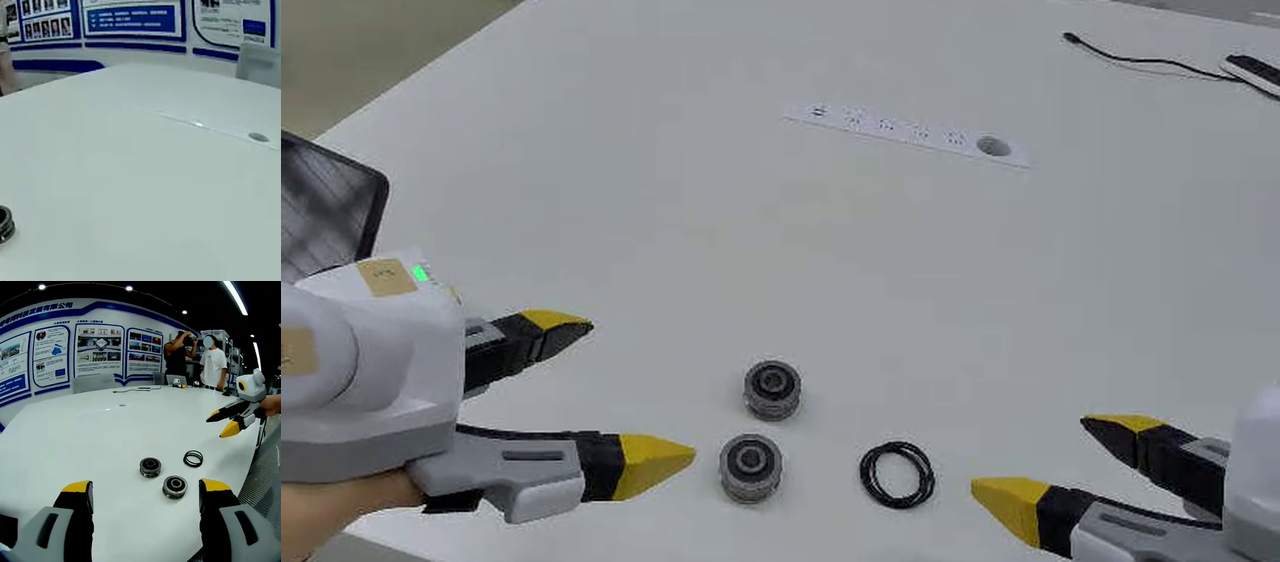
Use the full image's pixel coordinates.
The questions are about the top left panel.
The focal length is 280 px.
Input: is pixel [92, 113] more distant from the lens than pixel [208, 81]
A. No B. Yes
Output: A
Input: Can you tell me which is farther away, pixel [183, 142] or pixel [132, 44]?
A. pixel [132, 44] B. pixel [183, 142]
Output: A
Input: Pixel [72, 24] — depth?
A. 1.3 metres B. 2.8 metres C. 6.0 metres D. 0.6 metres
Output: B
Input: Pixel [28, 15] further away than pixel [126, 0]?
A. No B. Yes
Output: B
